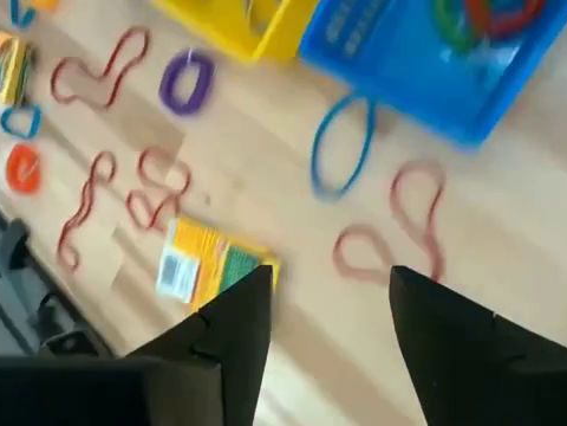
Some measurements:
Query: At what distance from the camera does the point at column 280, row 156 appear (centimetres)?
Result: approx. 29.3cm
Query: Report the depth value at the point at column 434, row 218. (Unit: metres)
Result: approx. 0.244m
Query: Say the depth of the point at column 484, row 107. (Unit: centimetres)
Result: approx. 22.1cm
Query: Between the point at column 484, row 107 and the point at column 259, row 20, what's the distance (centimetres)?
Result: approx. 17.3cm
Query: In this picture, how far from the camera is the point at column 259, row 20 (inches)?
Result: approx. 11.4in
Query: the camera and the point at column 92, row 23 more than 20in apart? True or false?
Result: false
